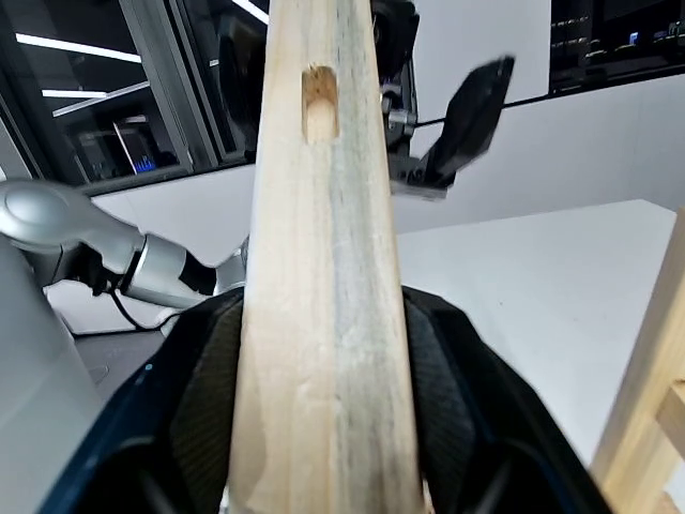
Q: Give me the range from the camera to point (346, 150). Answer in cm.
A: around 9.7 centimetres
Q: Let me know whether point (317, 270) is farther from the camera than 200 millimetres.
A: no
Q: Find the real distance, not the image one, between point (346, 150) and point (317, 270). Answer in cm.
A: around 3.9 centimetres
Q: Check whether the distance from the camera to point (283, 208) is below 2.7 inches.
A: no
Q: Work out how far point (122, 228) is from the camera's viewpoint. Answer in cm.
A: around 33.9 centimetres
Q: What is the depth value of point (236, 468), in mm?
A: around 69 millimetres
